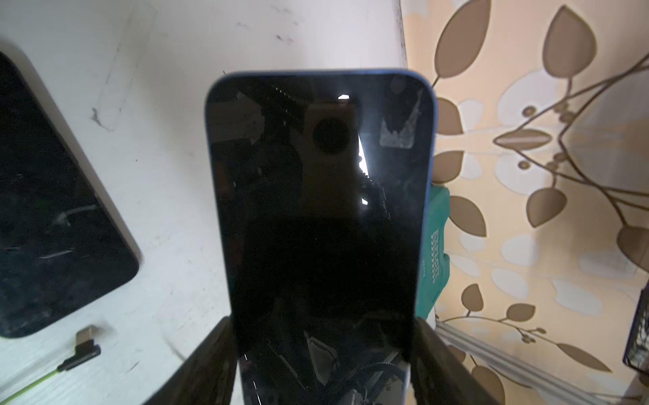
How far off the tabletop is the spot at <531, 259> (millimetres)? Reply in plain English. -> The spot at <531, 259> is 201 mm above the tabletop.
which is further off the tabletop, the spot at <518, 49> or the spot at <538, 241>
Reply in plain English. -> The one that's higher is the spot at <538, 241>.
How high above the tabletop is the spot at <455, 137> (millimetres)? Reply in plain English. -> Relative to the tabletop, the height of the spot at <455, 137> is 66 mm.
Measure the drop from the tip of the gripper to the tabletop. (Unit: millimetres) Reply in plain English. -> To bring its tips level with the tabletop, the hand must descend 160 mm.
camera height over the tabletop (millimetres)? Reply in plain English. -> The lens's height over the tabletop is 221 mm.
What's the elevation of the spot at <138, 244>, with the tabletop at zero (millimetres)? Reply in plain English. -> The spot at <138, 244> is 0 mm above the tabletop.
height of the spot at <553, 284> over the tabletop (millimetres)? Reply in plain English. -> Relative to the tabletop, the height of the spot at <553, 284> is 241 mm.
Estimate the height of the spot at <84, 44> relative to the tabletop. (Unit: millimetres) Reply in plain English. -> Measured up from the tabletop, the spot at <84, 44> is at 0 mm.
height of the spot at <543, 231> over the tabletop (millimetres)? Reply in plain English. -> Relative to the tabletop, the height of the spot at <543, 231> is 214 mm.
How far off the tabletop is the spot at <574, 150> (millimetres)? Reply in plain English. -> Measured up from the tabletop, the spot at <574, 150> is at 234 mm.
